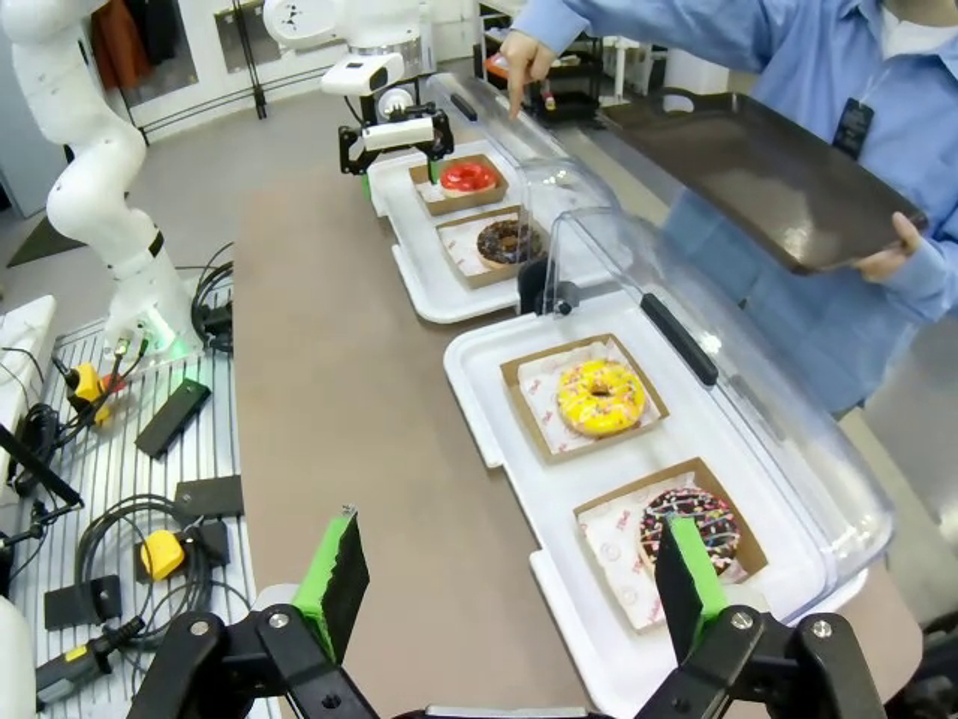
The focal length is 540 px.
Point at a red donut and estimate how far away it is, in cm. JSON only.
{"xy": [464, 179], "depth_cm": 85.0}
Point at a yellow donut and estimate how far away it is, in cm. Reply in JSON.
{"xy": [600, 393], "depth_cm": 56.0}
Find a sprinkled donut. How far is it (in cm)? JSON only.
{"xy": [693, 502], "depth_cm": 45.7}
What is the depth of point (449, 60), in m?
3.880
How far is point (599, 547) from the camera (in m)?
0.470
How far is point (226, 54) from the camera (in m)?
3.318
